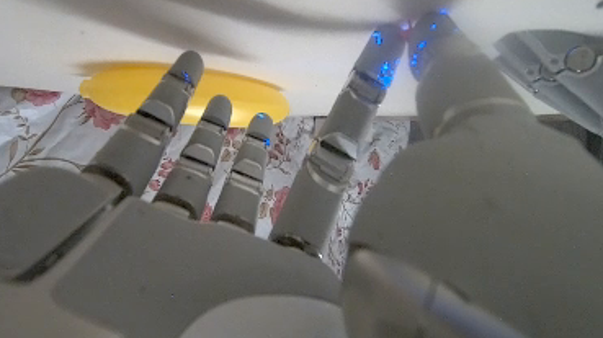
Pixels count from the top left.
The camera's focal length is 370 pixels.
Check whether the point at (428, 17) lies at a greater depth than the point at (252, 75).

no

